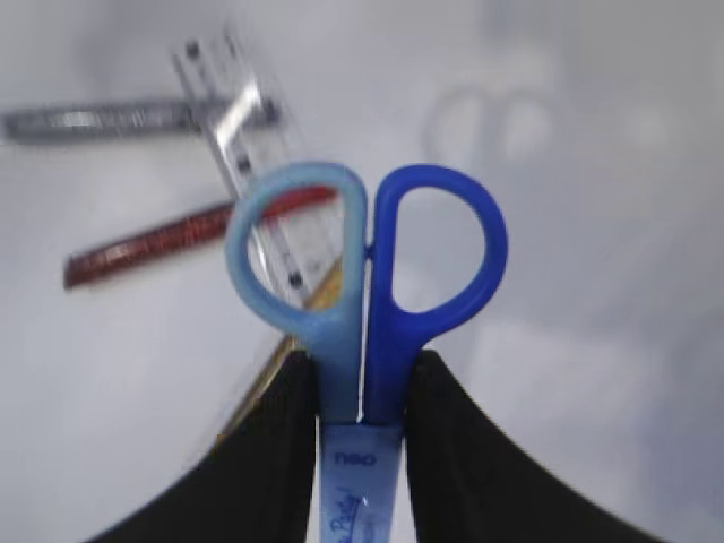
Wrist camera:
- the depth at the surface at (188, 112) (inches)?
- 10.6 in
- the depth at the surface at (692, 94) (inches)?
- 8.7 in
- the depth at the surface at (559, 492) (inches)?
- 2.7 in
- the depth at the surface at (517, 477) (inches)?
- 2.9 in
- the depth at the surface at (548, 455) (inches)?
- 8.9 in
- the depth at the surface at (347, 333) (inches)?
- 4.2 in
